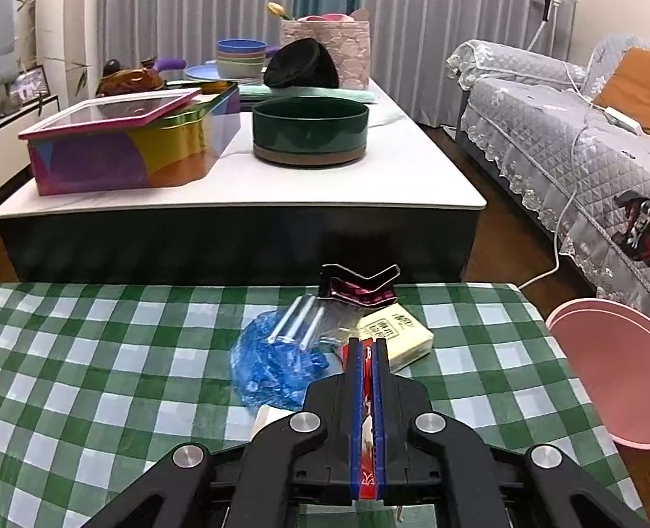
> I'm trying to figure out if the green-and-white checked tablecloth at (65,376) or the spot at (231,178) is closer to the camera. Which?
the green-and-white checked tablecloth at (65,376)
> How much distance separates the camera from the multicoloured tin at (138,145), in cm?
34.1 centimetres
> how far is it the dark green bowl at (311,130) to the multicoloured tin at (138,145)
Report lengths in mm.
187 millimetres
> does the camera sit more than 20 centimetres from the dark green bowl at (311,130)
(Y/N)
Y
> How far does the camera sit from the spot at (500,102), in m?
1.226 metres
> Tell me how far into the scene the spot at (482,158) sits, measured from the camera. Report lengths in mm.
1444 millimetres
